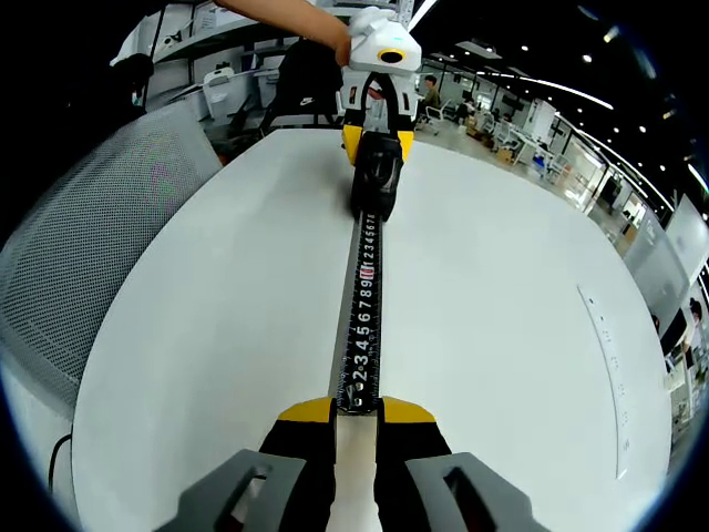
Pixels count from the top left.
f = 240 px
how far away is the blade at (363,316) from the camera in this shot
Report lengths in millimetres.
155 millimetres.
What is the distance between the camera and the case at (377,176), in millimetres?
209 millimetres.
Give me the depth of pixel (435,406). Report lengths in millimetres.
131 millimetres.
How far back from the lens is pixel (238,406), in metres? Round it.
0.12 metres.
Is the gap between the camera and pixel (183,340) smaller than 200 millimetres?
Yes.
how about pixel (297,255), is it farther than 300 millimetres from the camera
No.
